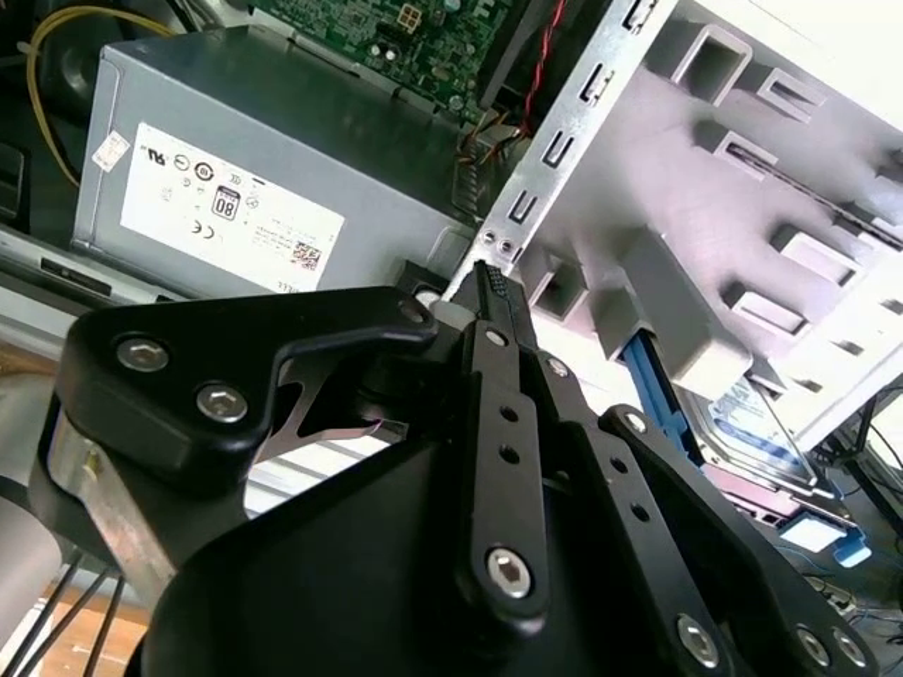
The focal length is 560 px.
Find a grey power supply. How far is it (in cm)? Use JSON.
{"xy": [251, 169], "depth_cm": 19.9}
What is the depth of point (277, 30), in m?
0.308
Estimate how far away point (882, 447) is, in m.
1.306
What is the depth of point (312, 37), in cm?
30.4
